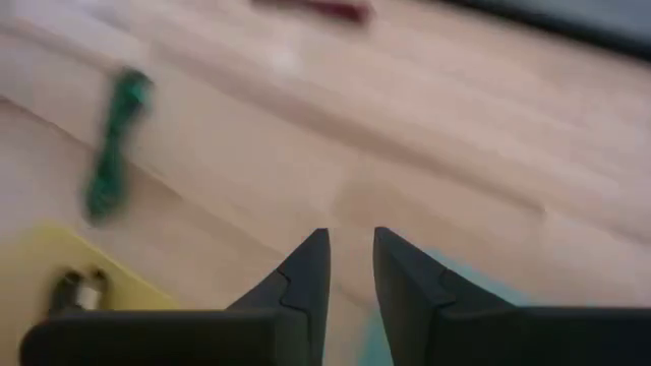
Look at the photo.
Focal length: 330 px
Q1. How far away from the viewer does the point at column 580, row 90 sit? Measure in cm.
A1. 34.1 cm

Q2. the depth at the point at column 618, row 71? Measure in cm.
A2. 35.8 cm

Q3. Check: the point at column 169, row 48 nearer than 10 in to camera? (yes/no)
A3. no

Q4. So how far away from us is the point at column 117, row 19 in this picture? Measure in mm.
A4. 392 mm

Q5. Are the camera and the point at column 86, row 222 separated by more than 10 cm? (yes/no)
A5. yes

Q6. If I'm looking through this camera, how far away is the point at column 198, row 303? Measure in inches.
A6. 8.7 in

